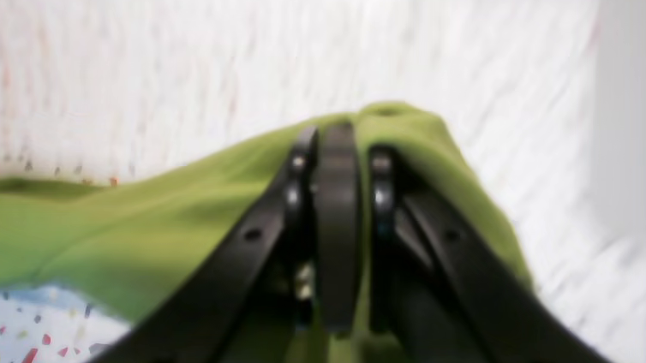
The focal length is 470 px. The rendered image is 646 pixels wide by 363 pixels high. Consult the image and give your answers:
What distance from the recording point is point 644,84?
378 millimetres

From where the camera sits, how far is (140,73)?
0.454 m

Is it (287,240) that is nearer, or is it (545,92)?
(287,240)

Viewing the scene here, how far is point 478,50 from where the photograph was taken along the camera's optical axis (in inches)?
15.94

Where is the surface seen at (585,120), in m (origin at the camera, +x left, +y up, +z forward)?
(-0.218, 0.051, 0.378)

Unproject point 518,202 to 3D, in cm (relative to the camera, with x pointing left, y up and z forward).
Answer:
(-16.0, -1.7, 37.2)

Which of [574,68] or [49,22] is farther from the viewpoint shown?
[49,22]

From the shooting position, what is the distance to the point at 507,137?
385mm

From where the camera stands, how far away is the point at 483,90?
39.7cm

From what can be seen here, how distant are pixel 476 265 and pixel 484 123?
0.342 meters

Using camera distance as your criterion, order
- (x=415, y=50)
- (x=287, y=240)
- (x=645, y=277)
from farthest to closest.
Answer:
(x=415, y=50), (x=645, y=277), (x=287, y=240)

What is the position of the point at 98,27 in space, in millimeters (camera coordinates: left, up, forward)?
(215, 148, 473)

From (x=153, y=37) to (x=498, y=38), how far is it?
31.7cm

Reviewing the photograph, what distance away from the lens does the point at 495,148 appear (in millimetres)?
385

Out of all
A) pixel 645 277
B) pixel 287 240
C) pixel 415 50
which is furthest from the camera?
pixel 415 50

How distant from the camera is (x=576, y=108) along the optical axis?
15.03 inches

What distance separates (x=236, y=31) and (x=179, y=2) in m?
0.068

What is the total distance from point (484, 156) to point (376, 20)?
0.510 ft

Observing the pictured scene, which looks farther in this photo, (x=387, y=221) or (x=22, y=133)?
(x=22, y=133)

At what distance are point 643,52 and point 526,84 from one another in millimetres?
103

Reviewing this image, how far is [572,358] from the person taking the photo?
0.056 meters

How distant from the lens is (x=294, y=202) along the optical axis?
0.091 metres

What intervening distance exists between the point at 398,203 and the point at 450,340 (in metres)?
0.030
